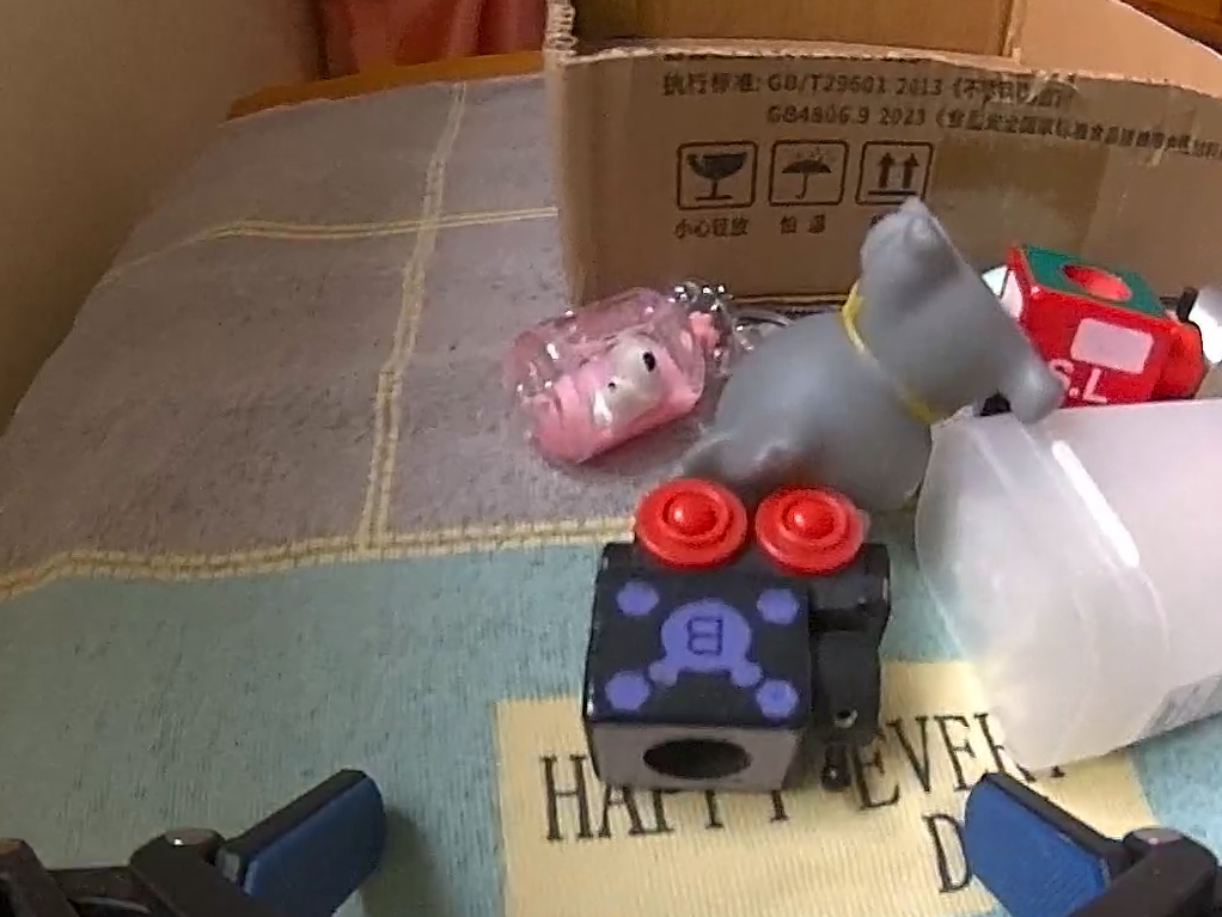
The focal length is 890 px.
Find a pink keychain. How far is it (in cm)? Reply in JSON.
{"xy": [602, 373], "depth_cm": 19.7}
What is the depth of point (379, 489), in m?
0.202
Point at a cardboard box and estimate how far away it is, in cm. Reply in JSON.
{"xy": [734, 136], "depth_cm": 20.4}
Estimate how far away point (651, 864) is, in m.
0.147
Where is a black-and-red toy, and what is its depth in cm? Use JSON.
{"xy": [734, 633], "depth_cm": 14.4}
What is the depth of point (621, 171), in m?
0.208
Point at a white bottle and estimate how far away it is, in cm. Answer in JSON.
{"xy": [1134, 573], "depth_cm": 13.3}
